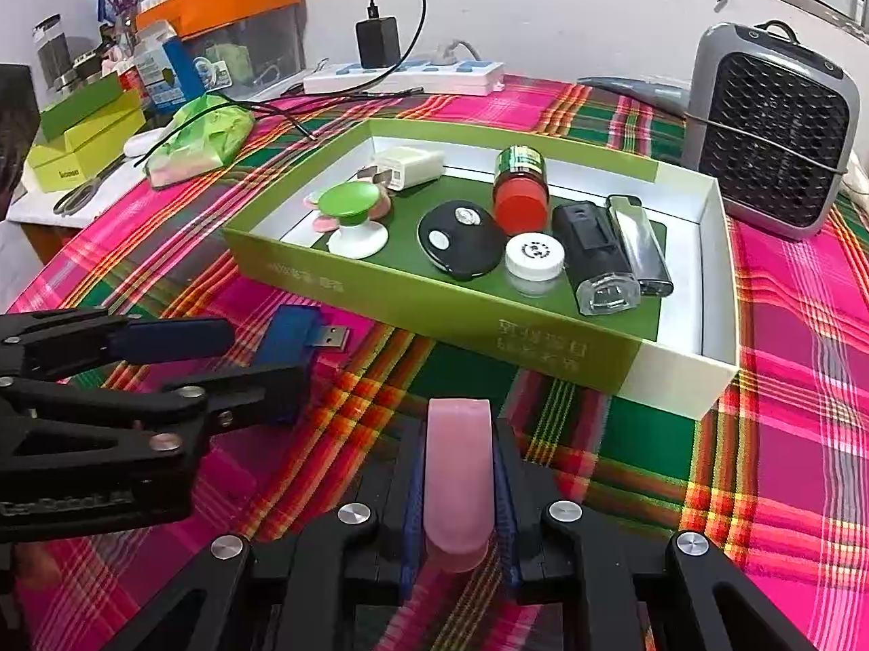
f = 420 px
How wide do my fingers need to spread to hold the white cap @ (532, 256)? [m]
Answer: around 0.026 m
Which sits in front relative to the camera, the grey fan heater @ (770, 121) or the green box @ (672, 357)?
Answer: the green box
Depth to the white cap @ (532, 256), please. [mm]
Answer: around 179 mm
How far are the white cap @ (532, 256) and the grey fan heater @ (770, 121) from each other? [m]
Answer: around 0.180 m
